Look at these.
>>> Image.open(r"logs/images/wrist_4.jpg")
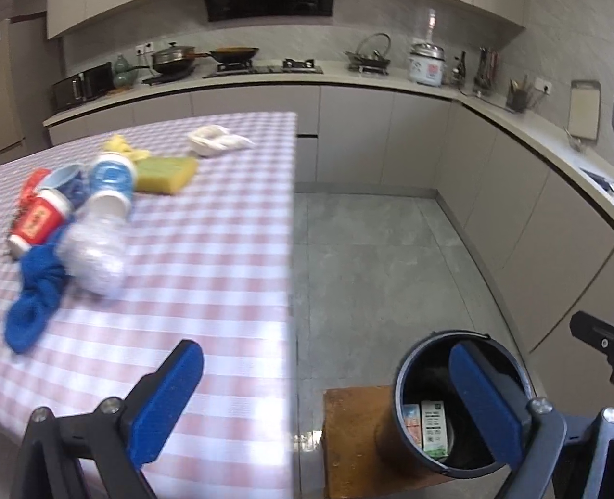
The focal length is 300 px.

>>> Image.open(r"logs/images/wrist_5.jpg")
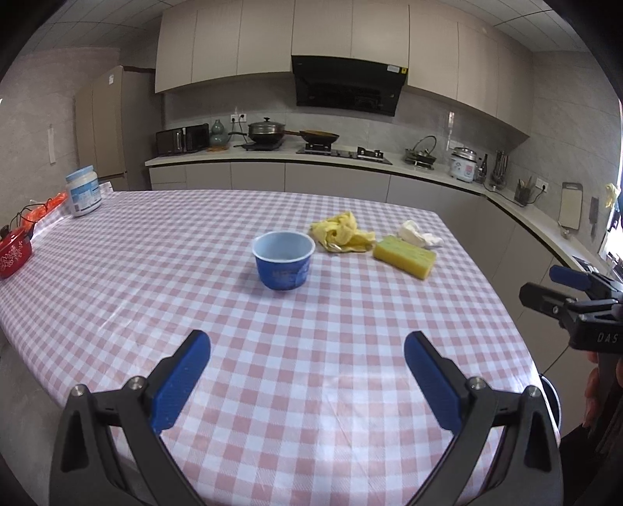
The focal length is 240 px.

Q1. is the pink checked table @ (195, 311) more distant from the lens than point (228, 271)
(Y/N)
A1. N

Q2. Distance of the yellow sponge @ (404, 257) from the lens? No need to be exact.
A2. about 371 millimeters

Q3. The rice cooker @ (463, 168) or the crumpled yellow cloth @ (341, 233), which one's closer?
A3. the crumpled yellow cloth

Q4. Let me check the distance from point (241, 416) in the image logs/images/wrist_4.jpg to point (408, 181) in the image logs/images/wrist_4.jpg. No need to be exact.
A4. about 1980 millimeters

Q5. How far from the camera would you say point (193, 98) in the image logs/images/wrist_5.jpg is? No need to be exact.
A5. about 1753 millimeters

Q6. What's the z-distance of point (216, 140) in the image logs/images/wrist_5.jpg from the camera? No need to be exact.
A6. about 1867 millimeters

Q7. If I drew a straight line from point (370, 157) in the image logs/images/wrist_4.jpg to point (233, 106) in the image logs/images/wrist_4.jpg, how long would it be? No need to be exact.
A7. about 911 millimeters

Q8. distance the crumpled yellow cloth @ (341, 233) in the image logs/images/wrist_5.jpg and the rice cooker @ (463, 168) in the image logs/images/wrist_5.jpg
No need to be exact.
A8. about 1763 millimeters

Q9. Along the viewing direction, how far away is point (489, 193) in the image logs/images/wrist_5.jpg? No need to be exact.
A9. about 1388 millimeters

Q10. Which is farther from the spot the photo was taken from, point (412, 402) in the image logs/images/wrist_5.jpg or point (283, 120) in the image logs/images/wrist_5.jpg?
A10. point (283, 120) in the image logs/images/wrist_5.jpg

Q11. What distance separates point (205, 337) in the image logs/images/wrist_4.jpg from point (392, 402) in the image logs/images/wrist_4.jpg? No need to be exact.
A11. about 273 millimeters

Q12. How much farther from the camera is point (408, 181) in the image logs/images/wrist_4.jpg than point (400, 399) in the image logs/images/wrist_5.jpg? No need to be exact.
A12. 1705 millimeters

